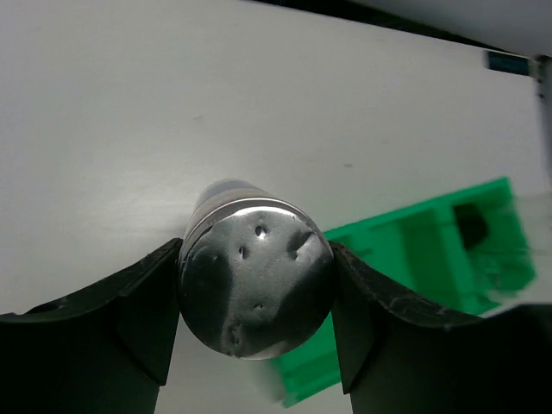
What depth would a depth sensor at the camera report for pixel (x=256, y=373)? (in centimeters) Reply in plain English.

Roughly 39.7 centimetres.

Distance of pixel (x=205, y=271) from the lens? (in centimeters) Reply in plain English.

Around 11.6 centimetres.

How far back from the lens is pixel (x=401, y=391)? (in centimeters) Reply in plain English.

Looks like 7.0 centimetres.

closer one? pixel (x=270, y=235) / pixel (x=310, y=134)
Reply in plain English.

Pixel (x=270, y=235) is the nearer one.

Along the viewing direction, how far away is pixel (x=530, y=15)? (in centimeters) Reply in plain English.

Its depth is about 51.8 centimetres.

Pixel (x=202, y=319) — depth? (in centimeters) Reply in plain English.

11.8 centimetres, roughly.

